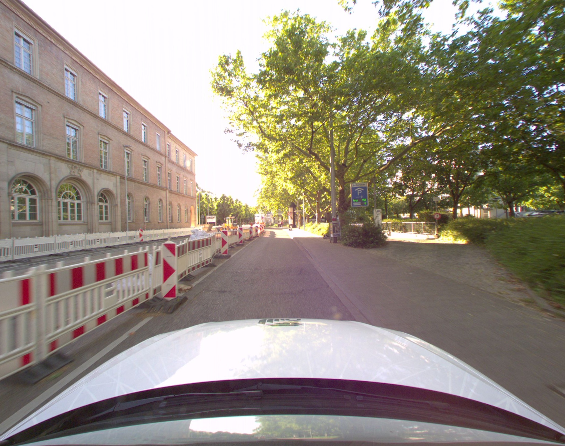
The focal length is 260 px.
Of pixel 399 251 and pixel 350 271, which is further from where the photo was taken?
pixel 399 251

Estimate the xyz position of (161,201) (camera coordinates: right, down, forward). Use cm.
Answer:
(-1452, -250, 3074)

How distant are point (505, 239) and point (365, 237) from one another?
648cm

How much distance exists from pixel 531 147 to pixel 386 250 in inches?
417

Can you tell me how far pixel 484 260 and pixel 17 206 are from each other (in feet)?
71.8

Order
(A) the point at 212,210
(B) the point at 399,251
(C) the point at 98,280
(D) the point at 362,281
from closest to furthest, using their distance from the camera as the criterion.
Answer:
(C) the point at 98,280 → (D) the point at 362,281 → (B) the point at 399,251 → (A) the point at 212,210

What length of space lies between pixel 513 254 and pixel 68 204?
23.2 metres

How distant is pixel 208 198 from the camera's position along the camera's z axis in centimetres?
7067

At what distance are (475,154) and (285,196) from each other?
108ft

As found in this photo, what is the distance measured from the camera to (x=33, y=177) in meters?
14.4

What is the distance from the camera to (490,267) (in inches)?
283

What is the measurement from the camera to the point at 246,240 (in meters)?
21.0

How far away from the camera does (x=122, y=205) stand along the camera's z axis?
22.8m

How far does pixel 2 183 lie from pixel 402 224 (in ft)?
89.5

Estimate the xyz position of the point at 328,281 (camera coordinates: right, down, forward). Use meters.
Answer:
(1.15, 1.49, 6.75)

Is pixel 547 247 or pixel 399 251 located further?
pixel 399 251

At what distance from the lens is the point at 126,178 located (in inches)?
924

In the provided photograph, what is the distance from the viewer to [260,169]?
31.3 m

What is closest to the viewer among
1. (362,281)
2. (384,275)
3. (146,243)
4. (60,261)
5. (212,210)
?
(362,281)

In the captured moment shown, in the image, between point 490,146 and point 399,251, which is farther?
point 490,146

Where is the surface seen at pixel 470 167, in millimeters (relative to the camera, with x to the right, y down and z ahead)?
(15739, -4634, 22200)

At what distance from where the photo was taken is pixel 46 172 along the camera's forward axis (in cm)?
1530

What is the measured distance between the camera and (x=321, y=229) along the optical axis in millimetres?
24076
